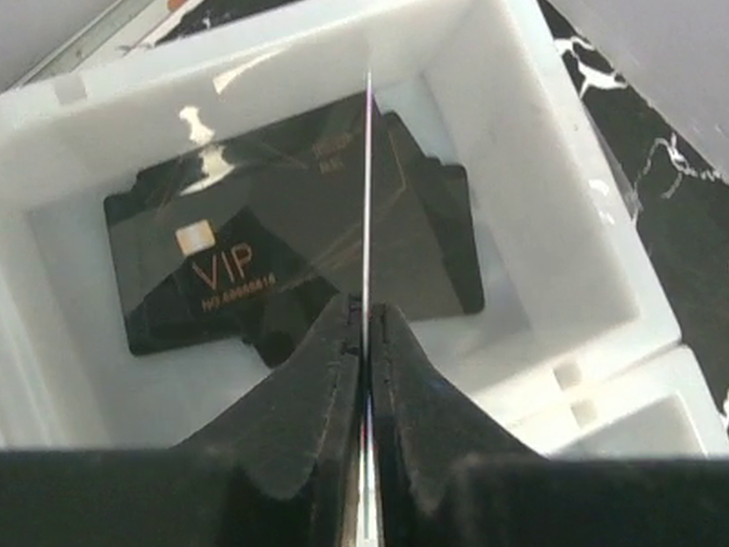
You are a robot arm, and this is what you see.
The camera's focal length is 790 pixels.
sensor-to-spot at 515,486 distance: 0.033 m
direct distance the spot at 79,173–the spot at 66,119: 0.040 m
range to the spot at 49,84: 0.202 m
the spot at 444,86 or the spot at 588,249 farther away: the spot at 444,86
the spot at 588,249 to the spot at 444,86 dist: 0.082 m
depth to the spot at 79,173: 0.243 m
